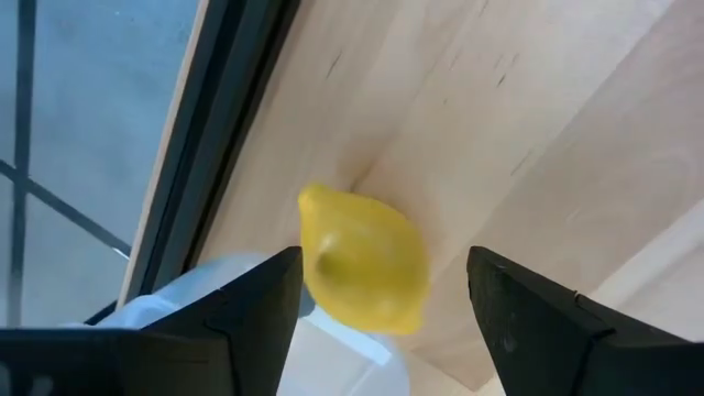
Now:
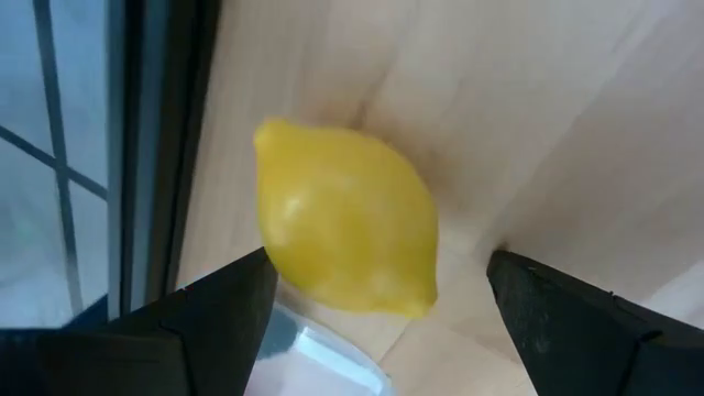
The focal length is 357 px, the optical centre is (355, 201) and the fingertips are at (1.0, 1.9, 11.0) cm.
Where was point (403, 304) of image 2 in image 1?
[401, 321]
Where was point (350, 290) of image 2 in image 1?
[363, 312]
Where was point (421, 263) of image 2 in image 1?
[416, 293]
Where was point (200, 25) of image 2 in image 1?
[249, 107]
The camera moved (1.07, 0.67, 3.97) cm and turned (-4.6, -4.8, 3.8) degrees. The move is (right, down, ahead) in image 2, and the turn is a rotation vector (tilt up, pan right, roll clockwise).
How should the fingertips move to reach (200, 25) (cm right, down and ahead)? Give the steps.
In image 1: (249, 107)
Lens distortion: small
Corrected for the turn = (249, 107) rotated by (4.6, 4.8, -3.8) degrees = (272, 84)
Disparity in x = 272 − 200 = 72 px
Pixels from centre = 272 − 355 = -83 px
Depth = (focal length × move right − pixels from centre × move ahead) / disparity = (357 × 1.07 − (-83) × 3.97) / 72 = (381.99 − (-329.51)) / 72 = 711.5 / 72 = 9.9 cm
Right of the camera = (x − centre x) × depth / focal length = (200 − 355) × 9.9 / 357 = -4.3 cm
Down from the camera = (y − centre y) × depth / focal length = (25 − 201) × 9.9 / 357 = -4.9 cm
Offset = (right, down, depth) − fingertips = (-4.3, -4.9, 9.9) − (1.0, 1.9, 11.0) = (-5.3, -6.8, -1.1) cm
Would closing now pinch that exact spot? no
